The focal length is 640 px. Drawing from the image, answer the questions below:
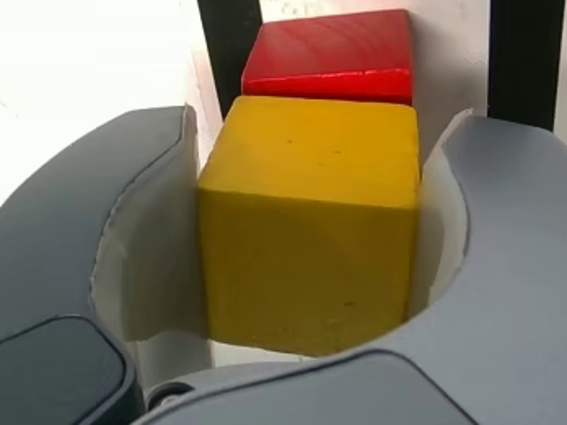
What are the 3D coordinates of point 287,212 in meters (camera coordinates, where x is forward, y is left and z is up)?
(0.115, 0.000, 0.000)

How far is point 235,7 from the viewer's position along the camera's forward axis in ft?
0.591

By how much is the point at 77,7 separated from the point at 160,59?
0.030 meters

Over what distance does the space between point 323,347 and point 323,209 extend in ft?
0.102

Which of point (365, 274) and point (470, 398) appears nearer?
point (470, 398)

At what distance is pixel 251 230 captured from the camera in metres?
0.118

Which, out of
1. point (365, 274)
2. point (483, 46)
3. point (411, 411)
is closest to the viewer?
point (411, 411)

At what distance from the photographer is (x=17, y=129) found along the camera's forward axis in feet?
0.699

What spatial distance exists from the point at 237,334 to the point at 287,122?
4.5cm

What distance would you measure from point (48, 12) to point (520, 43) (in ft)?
0.450

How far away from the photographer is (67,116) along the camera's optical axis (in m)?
0.208

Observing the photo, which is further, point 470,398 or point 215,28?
point 215,28

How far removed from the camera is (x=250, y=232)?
118mm

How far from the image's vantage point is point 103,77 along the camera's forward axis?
0.198 m

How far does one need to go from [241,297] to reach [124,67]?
0.102m

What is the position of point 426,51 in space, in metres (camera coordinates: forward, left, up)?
(0.183, -0.040, 0.046)

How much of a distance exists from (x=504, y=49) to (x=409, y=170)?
8.0 cm

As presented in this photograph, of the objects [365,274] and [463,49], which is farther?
[463,49]

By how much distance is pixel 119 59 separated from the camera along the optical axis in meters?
0.193

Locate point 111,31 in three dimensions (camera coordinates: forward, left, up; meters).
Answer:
(0.188, 0.053, 0.056)

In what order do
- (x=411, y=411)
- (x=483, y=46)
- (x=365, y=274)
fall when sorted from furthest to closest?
1. (x=483, y=46)
2. (x=365, y=274)
3. (x=411, y=411)

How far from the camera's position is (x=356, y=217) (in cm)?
11.3

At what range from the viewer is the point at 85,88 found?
201 mm
